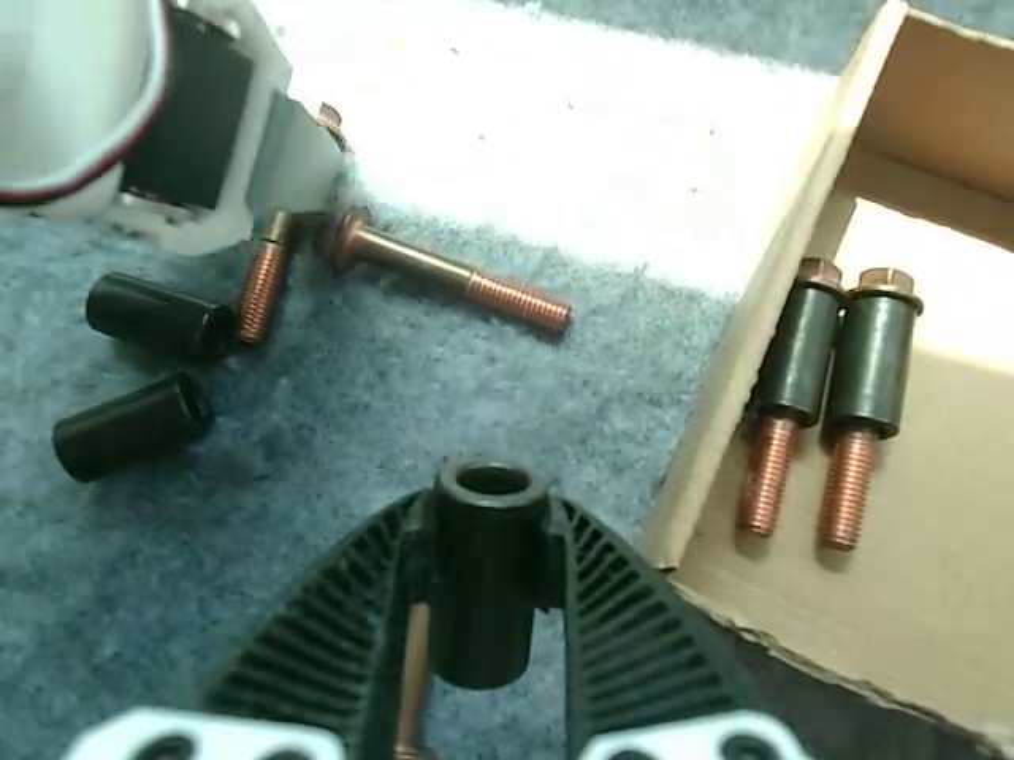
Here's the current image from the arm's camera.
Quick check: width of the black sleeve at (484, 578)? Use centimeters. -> 1.9
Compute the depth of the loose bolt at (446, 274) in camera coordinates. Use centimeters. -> 20.0
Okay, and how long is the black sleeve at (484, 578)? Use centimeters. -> 3.7
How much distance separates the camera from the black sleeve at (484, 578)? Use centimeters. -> 11.2
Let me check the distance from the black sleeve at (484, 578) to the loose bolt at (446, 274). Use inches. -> 4.3
